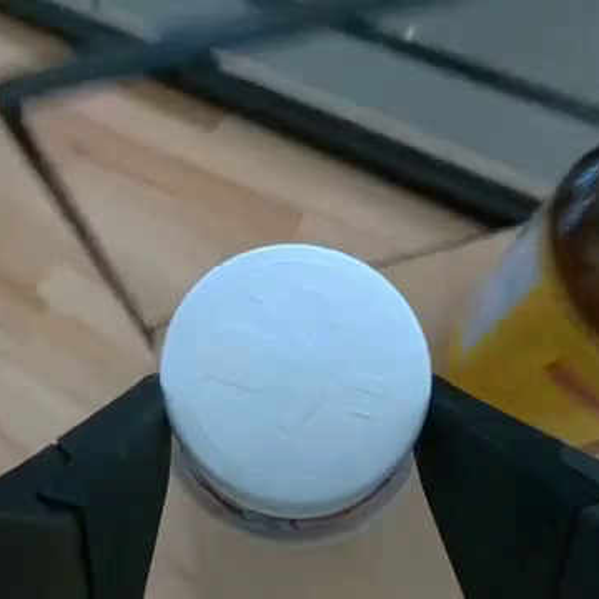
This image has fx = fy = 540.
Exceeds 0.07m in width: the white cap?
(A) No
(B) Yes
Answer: A
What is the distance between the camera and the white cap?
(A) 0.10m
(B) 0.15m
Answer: A
